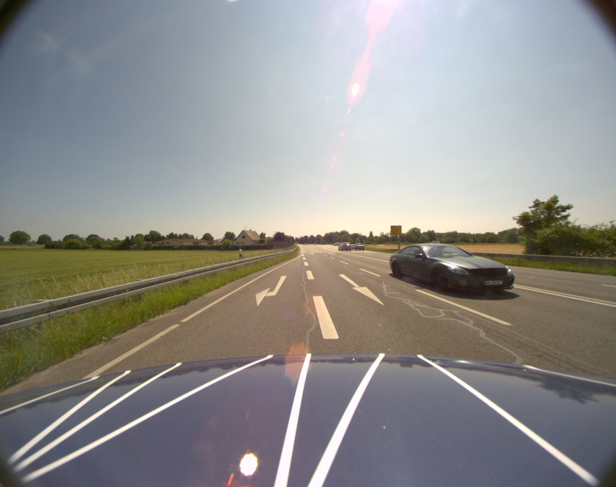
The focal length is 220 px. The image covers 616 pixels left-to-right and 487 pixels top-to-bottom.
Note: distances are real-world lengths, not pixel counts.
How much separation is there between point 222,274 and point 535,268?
18.2 metres

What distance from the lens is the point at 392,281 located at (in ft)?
29.6

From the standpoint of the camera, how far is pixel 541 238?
643 inches

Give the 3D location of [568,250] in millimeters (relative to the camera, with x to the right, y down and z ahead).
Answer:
(18295, 334, 15291)

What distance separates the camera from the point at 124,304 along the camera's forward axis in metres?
4.57

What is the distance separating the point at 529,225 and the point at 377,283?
744 inches

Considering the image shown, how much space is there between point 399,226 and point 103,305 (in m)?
43.8

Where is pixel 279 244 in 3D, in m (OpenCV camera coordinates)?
(-9.99, -0.47, 72.62)

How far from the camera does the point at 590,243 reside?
14.3 metres

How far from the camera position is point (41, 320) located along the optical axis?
3276mm

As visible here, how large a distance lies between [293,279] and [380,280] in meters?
3.92

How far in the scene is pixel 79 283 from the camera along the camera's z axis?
1354cm

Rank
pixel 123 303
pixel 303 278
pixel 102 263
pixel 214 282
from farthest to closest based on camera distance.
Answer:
pixel 102 263 → pixel 303 278 → pixel 214 282 → pixel 123 303

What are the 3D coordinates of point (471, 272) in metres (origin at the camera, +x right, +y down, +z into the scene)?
(5.34, 0.88, 7.12)

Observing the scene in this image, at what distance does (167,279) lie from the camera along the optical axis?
6770 mm

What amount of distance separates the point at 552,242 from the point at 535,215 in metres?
3.43

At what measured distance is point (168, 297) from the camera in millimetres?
5761

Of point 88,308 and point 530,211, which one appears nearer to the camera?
point 88,308

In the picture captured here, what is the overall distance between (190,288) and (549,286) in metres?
12.5

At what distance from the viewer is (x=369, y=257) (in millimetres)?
22299

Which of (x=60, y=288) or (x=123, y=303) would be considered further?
(x=60, y=288)

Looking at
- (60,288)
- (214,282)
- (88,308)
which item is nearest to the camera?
(88,308)

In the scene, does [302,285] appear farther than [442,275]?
Yes
